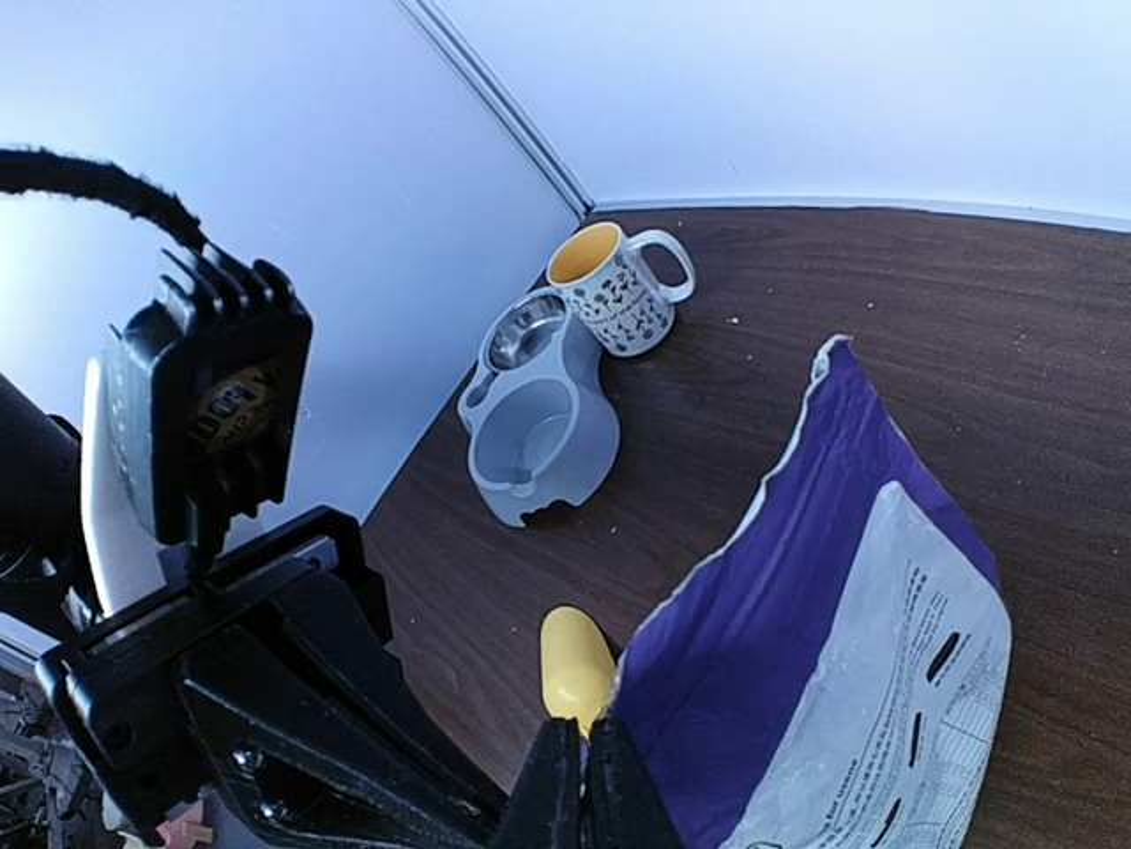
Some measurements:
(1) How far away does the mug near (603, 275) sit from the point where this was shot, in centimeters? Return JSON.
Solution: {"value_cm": 54.6}
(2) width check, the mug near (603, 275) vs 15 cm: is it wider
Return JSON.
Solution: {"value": false}
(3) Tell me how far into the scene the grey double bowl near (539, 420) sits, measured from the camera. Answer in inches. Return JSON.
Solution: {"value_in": 24.9}
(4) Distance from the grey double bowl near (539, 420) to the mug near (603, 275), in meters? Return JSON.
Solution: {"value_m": 0.172}
